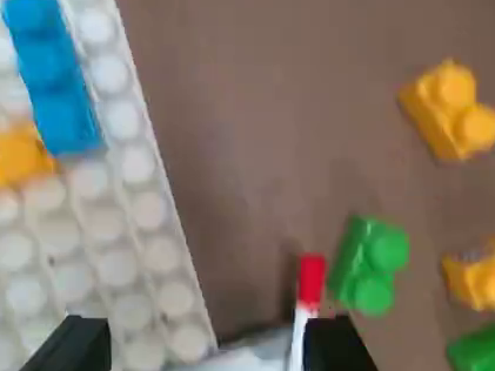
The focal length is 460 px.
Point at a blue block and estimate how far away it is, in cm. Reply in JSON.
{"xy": [48, 59], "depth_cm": 25.0}
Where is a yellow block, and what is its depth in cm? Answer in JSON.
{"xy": [459, 127], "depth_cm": 31.1}
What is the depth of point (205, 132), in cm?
34.2
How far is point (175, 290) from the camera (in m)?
0.308
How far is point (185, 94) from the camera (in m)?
0.339
